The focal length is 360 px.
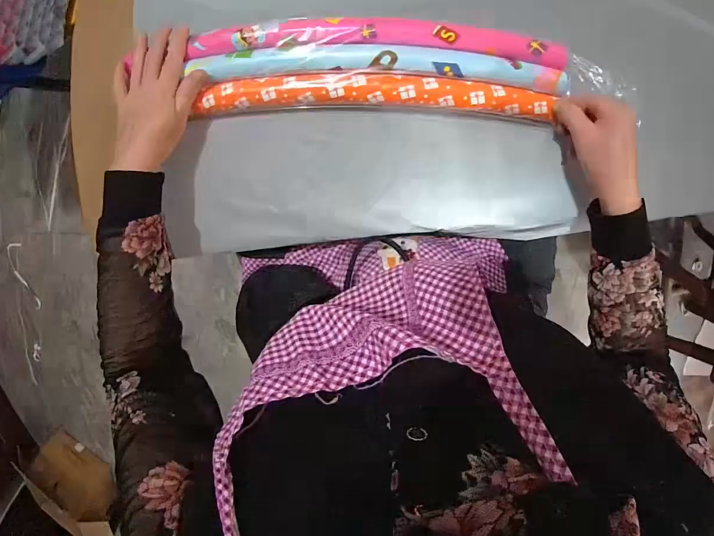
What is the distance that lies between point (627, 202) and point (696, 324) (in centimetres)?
111.7

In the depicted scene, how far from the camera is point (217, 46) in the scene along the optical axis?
0.29 m

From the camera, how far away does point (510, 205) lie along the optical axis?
0.37 meters

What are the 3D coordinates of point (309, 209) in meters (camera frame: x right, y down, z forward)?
(-0.052, -0.062, 0.380)

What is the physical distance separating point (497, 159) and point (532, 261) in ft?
0.58

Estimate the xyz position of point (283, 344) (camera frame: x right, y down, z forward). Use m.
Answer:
(-0.054, 0.054, 0.255)

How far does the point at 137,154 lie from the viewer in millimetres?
297

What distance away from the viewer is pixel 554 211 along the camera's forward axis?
37.2cm

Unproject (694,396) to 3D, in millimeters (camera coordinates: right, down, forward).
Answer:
(1495, 580, 1028)

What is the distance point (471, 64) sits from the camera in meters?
0.29

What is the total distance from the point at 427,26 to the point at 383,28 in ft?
0.14

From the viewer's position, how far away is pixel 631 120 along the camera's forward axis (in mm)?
237

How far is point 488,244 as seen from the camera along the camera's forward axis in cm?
41.2

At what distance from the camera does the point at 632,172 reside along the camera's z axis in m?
0.24

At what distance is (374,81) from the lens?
0.982ft
